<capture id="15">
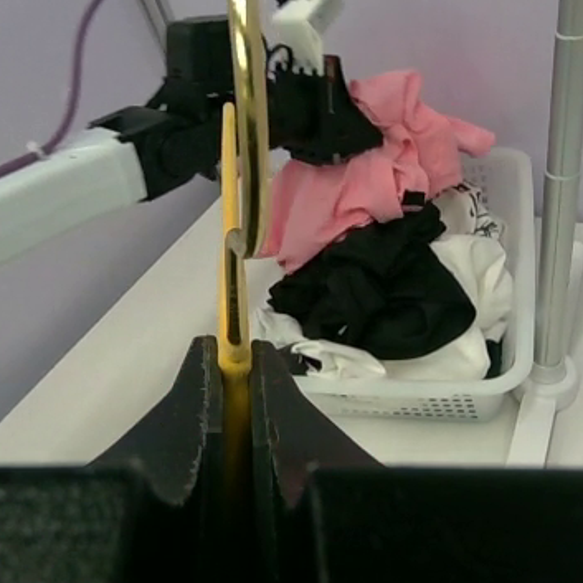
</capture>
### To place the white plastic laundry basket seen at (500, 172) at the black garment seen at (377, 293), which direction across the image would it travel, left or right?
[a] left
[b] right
a

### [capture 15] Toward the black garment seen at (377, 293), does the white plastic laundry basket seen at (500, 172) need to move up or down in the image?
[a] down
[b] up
a

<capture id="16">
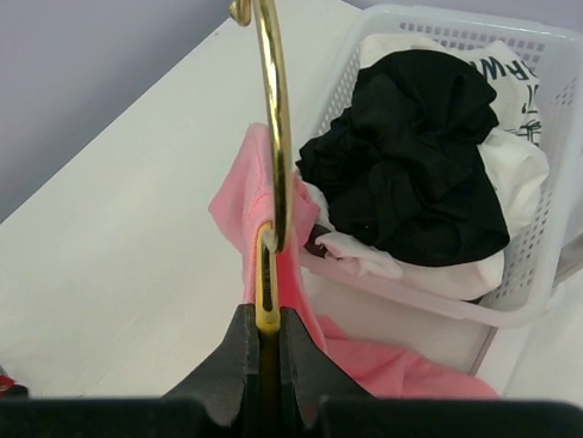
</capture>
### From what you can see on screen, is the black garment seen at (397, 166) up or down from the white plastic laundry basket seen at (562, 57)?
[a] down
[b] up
a

